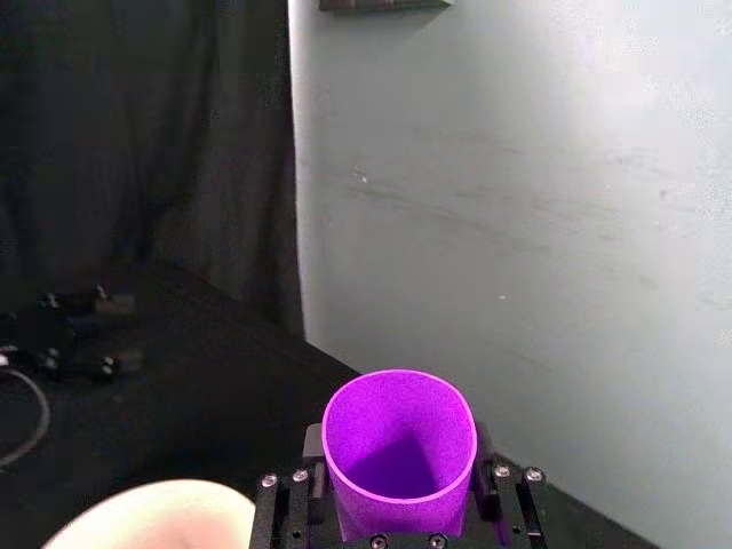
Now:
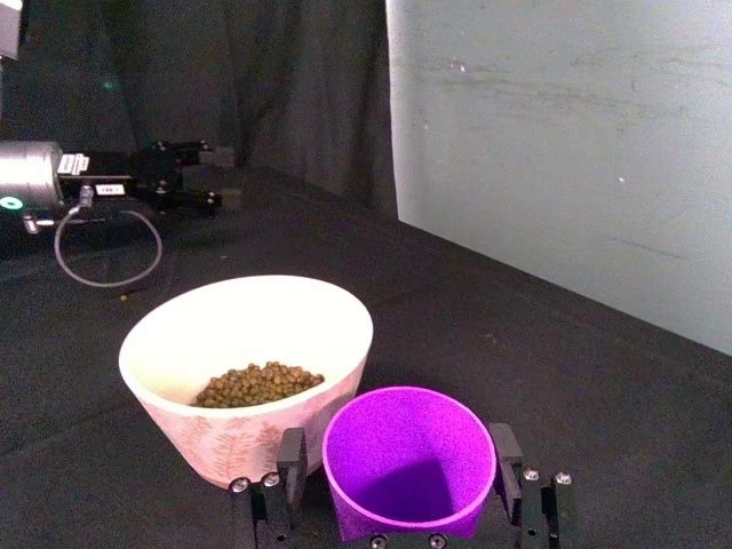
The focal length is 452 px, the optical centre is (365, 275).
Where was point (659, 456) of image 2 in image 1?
out of view
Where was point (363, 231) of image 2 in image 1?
[267, 358]
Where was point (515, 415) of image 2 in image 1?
out of view
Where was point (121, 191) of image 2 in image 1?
[4, 362]
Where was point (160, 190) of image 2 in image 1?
[50, 361]
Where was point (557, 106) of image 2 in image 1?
[447, 228]
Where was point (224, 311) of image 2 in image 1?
[121, 525]
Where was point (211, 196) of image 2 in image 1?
[108, 363]
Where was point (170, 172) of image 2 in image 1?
[62, 337]
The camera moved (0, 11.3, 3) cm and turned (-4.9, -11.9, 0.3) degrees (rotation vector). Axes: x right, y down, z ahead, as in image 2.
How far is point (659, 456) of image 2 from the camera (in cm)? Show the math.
Same point in image 1: out of view, so can't triangulate
Estimated depth ≈ 26.5 cm
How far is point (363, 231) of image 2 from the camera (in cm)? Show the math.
Same point in image 1: (267, 358)
Lens distortion: small
Without the rotation = (267, 358) rotated by (4.9, 11.9, -0.3) degrees = (363, 317)
Disparity in y = 317 − 231 = 86 px
Pixels from centre = 317 − 275 = 42 px
Depth = (focal length × move down − pixels from centre × move ahead) / disparity = (452 × 11.3 − 42 × 3) / 86 = (5107.6 − 126) / 86 = 4981.6 / 86 = 57.9 cm
